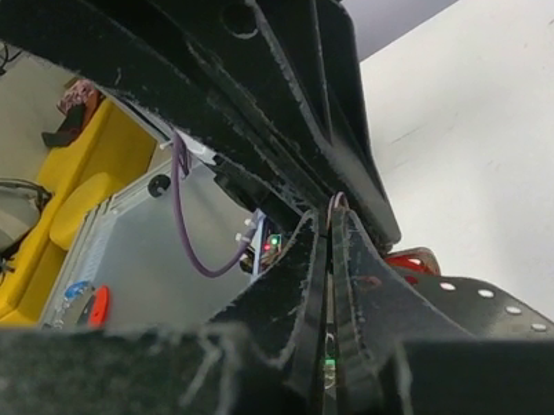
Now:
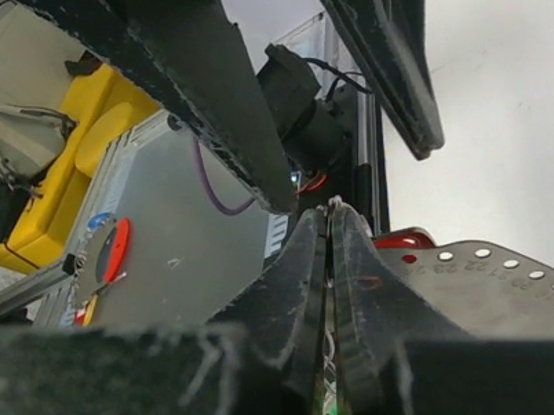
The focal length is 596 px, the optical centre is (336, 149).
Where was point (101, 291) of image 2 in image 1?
hidden
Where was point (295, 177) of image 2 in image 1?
[276, 239]
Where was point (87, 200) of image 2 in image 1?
[64, 270]
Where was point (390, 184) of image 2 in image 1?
hidden
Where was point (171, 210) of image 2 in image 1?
[151, 276]
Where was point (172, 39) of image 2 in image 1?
moved
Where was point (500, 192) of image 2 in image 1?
[475, 246]
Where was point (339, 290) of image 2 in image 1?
on the gripper
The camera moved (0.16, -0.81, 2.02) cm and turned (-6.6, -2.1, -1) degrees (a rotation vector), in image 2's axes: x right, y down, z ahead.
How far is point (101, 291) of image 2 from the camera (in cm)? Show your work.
In image 1: hidden, so can't triangulate
Estimated depth: about 77.8 cm
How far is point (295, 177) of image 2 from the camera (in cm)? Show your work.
In image 1: (276, 239)
Lens distortion: small
Corrected for the turn = (276, 239) rotated by (6.6, 2.1, 1) degrees = (298, 169)
Parallax in y = 169 - 177 = -8 px, too small to triangulate
Estimated depth: about 64.6 cm
